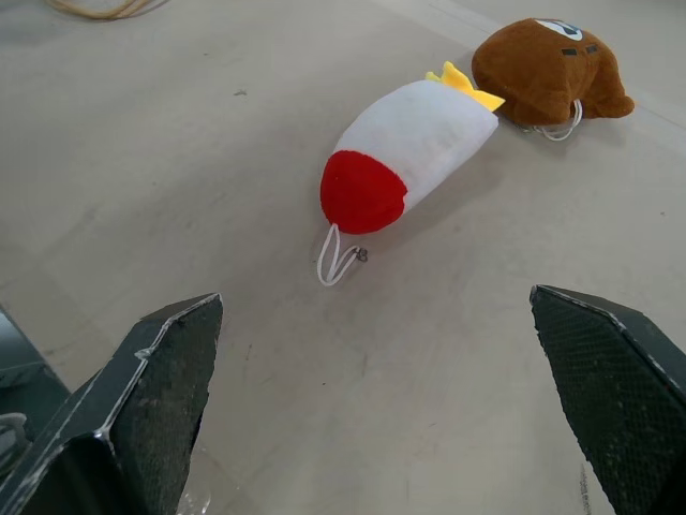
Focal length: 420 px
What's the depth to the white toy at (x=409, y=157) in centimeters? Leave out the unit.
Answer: 21.2
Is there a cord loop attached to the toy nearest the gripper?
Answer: Yes, it has a cord loop at one end.
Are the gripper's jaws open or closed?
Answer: Open
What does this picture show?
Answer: Two plush toys, one white with a red end and yellow trim and one brown, lie on a pale surface in front of two dark gripper fingers.
